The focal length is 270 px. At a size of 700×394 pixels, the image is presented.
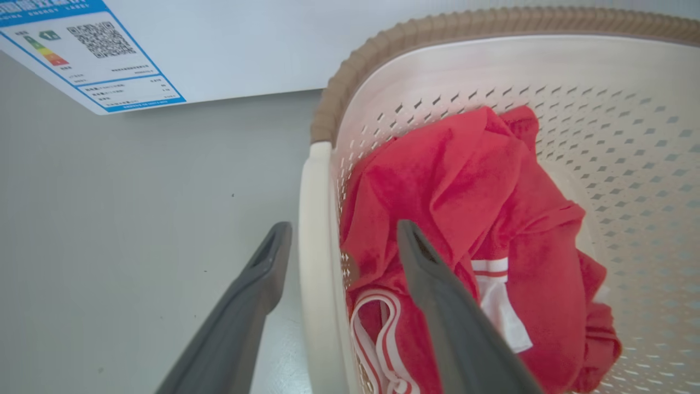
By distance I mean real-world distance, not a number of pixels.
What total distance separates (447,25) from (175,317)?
0.275 meters

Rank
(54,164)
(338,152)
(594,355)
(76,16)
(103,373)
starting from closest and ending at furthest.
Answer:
(338,152) → (76,16) → (594,355) → (103,373) → (54,164)

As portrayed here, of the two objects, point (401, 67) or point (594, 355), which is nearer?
point (401, 67)

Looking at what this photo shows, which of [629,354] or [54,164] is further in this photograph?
[54,164]

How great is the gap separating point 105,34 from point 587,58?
0.294m

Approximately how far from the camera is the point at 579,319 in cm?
15.5

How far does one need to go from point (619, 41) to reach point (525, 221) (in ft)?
0.377

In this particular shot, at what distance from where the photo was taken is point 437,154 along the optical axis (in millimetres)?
165

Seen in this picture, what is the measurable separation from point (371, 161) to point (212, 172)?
0.154 meters

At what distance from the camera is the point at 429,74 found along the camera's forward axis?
13.9 centimetres

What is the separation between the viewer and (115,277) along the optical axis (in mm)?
216

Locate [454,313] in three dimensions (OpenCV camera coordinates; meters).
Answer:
(0.026, 0.030, 0.063)

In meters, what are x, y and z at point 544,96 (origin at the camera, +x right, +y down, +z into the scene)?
(0.137, -0.063, 0.181)

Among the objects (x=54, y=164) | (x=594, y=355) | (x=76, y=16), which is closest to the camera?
(x=76, y=16)

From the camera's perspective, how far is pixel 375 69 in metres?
0.117

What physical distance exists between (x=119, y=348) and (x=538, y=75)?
1.199 ft

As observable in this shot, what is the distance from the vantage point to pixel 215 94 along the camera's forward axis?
23.1cm

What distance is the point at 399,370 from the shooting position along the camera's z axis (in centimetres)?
15.9

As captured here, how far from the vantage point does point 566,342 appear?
0.153 metres

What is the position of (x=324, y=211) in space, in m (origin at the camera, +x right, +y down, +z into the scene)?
(-0.007, 0.008, 0.085)

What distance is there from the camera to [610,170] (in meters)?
0.227

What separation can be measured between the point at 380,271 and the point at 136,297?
0.674 ft

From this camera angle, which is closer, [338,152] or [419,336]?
[338,152]
